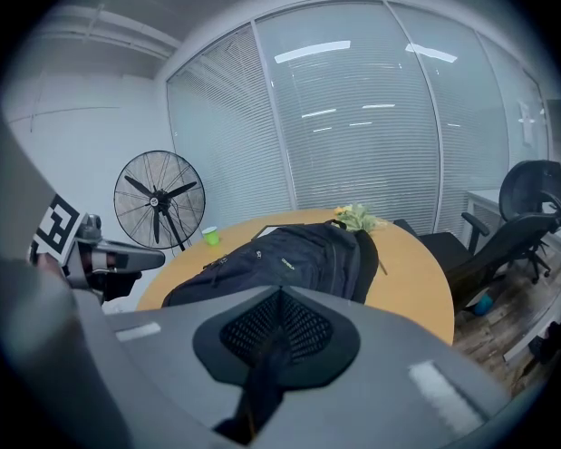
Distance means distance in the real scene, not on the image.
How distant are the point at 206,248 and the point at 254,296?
2.007ft

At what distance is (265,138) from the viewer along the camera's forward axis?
84.3cm

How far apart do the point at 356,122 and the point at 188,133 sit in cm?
138.3

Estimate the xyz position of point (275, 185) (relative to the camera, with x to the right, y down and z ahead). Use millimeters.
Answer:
(-39, -283, 964)

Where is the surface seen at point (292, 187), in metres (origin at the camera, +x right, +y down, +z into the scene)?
(0.083, -0.261, 0.936)

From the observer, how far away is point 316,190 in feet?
2.946

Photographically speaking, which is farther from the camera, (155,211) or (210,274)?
(155,211)

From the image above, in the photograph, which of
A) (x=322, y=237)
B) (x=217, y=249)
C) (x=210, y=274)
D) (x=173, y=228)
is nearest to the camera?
(x=210, y=274)

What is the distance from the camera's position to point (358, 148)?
0.714 meters

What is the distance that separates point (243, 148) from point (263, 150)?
0.532ft

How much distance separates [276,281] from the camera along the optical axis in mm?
297

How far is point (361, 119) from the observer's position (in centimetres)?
63.5

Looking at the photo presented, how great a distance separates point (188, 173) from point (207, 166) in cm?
19.1

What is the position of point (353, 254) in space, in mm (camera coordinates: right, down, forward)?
(141, 59, 245)

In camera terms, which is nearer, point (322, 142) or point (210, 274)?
point (210, 274)

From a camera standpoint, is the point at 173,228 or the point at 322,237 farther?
the point at 173,228

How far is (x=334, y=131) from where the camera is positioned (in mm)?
716

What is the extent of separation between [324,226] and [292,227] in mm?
100

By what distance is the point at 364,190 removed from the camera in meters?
0.802

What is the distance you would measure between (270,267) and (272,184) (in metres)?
0.737

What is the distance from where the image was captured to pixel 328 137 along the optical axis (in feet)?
2.431

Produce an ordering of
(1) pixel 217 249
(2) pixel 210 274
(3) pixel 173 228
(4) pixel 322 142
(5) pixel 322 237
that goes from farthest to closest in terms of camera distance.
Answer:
(3) pixel 173 228 > (4) pixel 322 142 > (1) pixel 217 249 > (5) pixel 322 237 > (2) pixel 210 274

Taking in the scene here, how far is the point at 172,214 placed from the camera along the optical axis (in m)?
0.986
